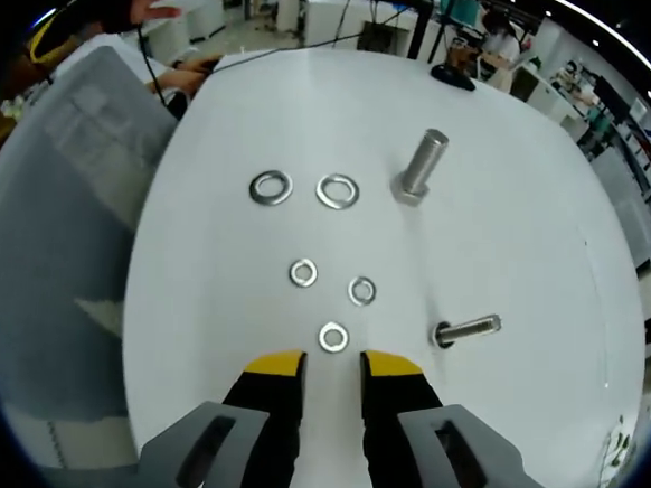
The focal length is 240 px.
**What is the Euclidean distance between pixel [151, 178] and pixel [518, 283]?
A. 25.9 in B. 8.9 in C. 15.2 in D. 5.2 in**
C

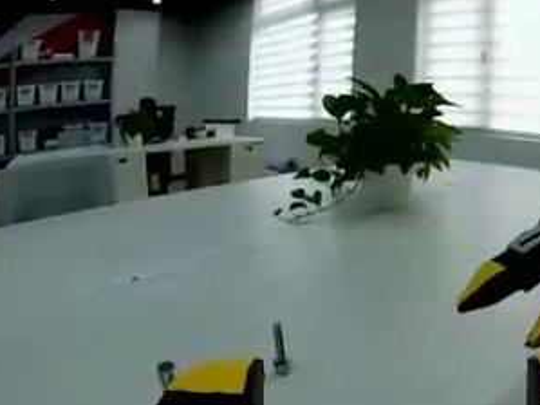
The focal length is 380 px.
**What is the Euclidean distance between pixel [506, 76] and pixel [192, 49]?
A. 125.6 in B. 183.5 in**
B

